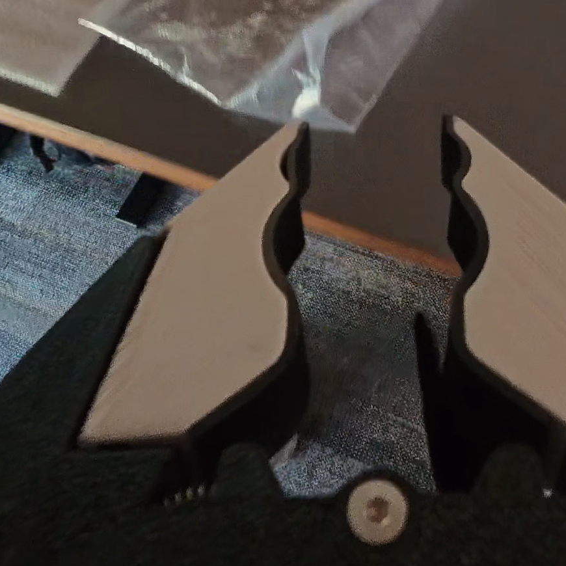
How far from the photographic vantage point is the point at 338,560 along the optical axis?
0.055m

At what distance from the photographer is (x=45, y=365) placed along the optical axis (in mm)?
82

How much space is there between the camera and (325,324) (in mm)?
1341

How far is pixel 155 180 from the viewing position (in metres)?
1.553

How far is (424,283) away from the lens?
4.198ft

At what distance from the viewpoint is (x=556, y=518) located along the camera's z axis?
0.171 feet

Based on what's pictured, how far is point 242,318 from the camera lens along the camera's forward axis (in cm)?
8.2
